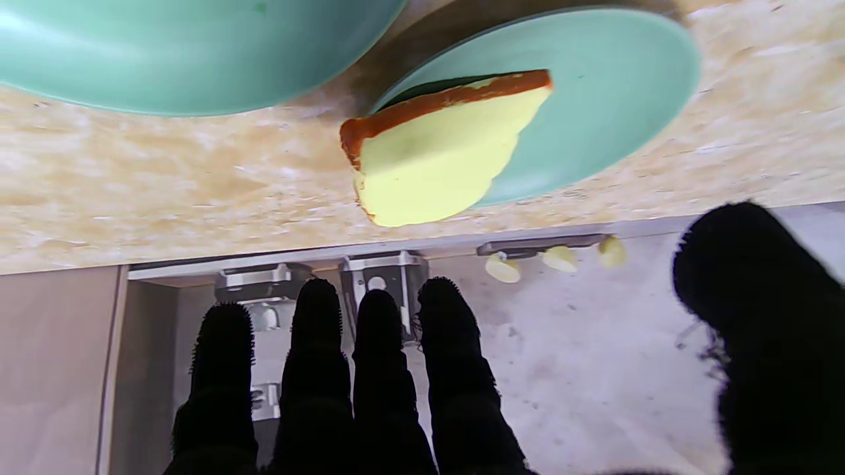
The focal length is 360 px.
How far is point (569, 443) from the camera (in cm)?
42.7
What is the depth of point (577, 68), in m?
0.17
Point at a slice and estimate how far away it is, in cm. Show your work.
Location: (436, 159)
Endpoints: (353, 181), (523, 129)
Size in the image = √((523 − 353)² + (181 − 129)²) = 178 px
True size ≈ 10.2 cm
Depth = focal length × true size ÷ size in the image = 360 × 10.2 ÷ 178 = 20.6 cm
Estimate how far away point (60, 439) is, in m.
0.34
